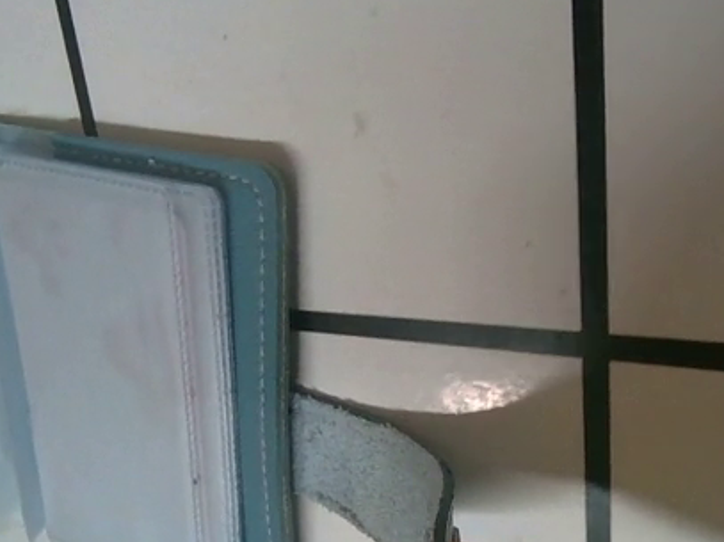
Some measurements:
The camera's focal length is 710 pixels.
> So how far away from us is pixel x=73, y=103 in this picture? A rough figure will do.
0.15m
> From the camera's point of view, which is nearer: pixel x=226, y=258 or the credit cards at x=89, y=340?
Pixel x=226, y=258
> What distance separates pixel x=54, y=198 from the camera? A rough figure will do.
0.14m
